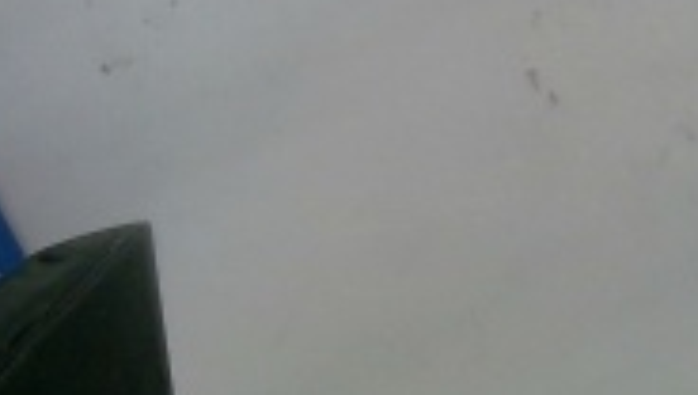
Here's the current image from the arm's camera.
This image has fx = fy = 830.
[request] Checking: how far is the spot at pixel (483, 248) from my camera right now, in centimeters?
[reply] 29.0 cm
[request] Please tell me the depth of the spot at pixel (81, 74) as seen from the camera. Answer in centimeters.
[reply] 28.4 cm
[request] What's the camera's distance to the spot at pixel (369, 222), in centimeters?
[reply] 28.9 cm
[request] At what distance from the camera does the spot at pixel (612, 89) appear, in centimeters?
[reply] 28.4 cm
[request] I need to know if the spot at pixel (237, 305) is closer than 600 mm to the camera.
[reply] yes
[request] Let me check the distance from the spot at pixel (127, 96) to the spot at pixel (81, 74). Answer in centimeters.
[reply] 1.6 cm
